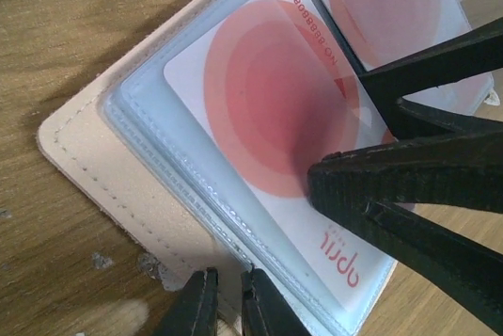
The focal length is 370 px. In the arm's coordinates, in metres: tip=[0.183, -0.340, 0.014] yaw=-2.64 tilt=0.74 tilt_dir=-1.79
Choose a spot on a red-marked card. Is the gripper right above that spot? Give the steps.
Red-marked card: pixel (268, 82)
Going straight down, the gripper lands at: (226, 293)
Gap right in the picture ≈ 0.010 m
Gap up in the picture ≈ 0.056 m
Picture right, in the arm's axes = (cos(yaw), sin(yaw)) = (cos(-2.64), sin(-2.64)) = (-0.877, -0.481)
Picture up, in the arm's axes = (-sin(yaw), cos(yaw)) = (0.481, -0.877)
Move = gap right × picture right + gap up × picture up = 0.010 × (-0.877, -0.481) + 0.056 × (0.481, -0.877) = (0.018, -0.054) m
New position = tip + move = (0.183, -0.340) + (0.018, -0.054) = (0.201, -0.394) m
Length of the move = √(0.018² + (-0.054)²) = 0.057 m
Lined up (within 0.02 m)? 0.057 ≥ 0.02, so no
